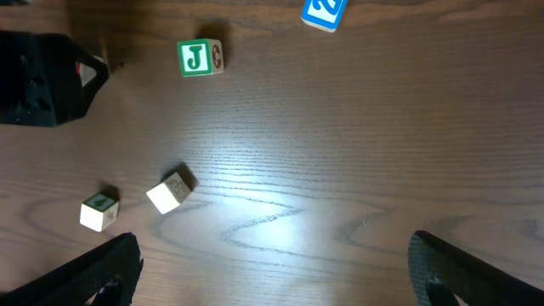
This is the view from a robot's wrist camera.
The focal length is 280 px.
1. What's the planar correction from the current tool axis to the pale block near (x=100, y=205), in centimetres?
Left: 20.5 cm, down: 12.5 cm
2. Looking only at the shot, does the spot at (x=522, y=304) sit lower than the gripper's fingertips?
Yes
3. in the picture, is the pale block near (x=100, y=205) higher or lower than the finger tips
Higher
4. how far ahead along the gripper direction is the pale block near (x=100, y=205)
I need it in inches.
7.9 in
